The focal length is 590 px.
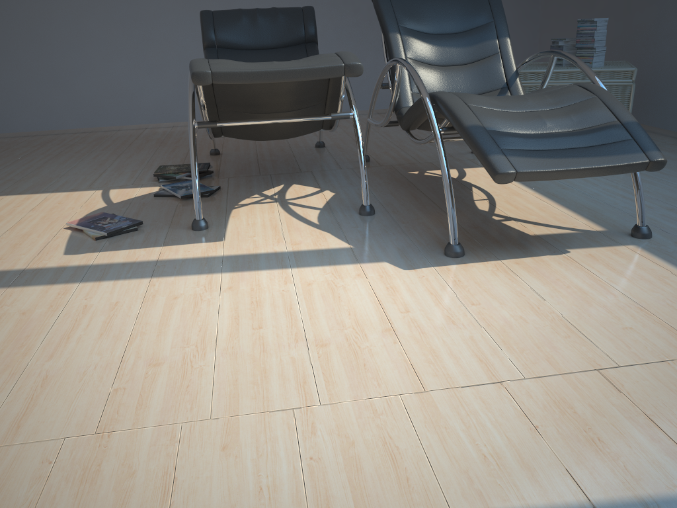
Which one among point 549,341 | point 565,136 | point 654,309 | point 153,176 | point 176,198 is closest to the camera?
point 549,341

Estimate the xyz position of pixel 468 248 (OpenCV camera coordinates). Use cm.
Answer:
(50, -2, 225)

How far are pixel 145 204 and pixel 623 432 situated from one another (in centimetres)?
249

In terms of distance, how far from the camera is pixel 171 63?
5.38m

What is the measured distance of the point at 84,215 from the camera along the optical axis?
2896mm

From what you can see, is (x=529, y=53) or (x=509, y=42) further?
(x=529, y=53)

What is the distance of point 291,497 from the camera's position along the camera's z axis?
42.9 inches

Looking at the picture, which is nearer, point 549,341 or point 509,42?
point 549,341

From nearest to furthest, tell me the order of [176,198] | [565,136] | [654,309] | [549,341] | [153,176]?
[549,341]
[654,309]
[565,136]
[176,198]
[153,176]

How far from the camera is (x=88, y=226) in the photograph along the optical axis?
2.62 m

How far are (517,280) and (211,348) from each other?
102 centimetres

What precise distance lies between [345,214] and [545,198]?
97 centimetres

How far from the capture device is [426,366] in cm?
149

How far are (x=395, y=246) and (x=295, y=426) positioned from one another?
1.15 meters

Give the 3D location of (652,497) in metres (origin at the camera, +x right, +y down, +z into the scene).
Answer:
(0.56, 0.44, 1.05)

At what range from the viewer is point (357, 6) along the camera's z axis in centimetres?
546

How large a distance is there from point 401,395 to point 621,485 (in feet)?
1.59

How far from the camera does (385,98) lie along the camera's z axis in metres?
5.80

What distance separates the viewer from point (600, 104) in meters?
2.26

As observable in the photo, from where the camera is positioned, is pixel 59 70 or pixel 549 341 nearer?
pixel 549 341

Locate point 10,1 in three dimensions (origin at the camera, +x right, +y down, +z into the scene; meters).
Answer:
(-2.81, -2.16, 5.01)

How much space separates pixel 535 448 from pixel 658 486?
8.7 inches

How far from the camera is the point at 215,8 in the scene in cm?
528
